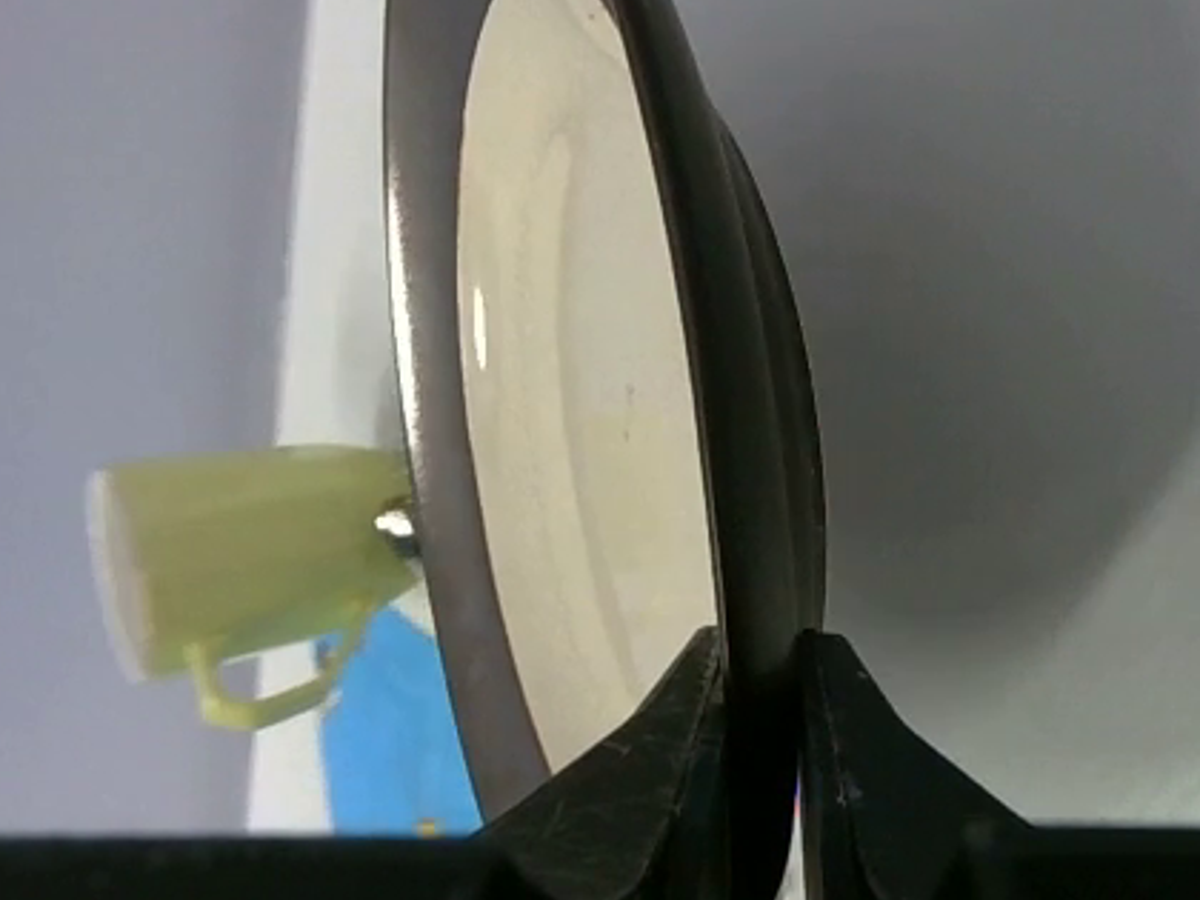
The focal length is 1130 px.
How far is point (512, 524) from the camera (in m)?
0.276
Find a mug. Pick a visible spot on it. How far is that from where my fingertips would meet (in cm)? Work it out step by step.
Where the fingertips would meet: at (767, 651), depth ≈ 14.9 cm
Mug: at (227, 555), depth ≈ 40.3 cm
Forward = object depth - fingertip depth = 40.3 - 14.9 = 25.4 cm
Right of the fingertips ≈ -19.4 cm
Down from the fingertips ≈ 0.2 cm
Straight-line distance = sqrt(forward^2 + right^2 + down^2) = sqrt(25.4^2 + (-19.4)^2 + 0.2^2) = 32.0 cm
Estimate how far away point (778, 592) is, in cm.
12.3
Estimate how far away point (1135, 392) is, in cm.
19.8
